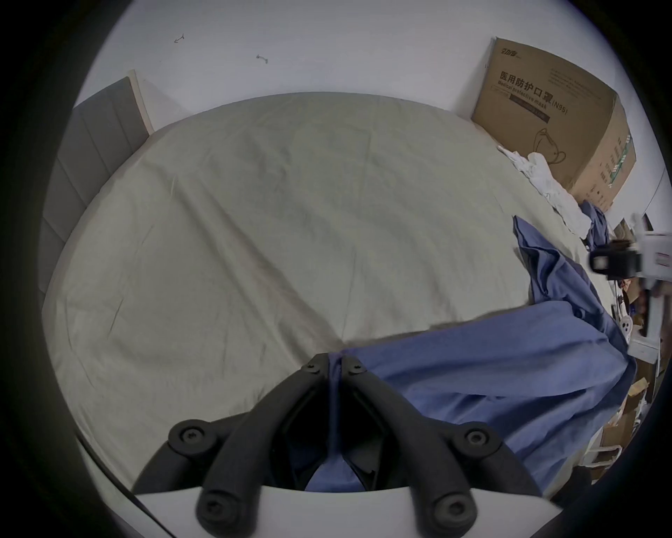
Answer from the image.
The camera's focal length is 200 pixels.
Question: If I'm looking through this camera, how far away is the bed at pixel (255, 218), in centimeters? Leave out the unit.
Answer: 18.7

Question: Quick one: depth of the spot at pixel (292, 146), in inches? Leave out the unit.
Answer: 10.6

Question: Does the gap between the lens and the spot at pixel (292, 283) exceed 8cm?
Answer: Yes.

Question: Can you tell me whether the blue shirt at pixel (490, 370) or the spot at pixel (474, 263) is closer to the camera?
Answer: blue shirt at pixel (490, 370)

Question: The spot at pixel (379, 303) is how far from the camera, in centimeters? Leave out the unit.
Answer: 14.9

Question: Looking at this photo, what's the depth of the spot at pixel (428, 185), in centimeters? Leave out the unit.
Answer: 23.4

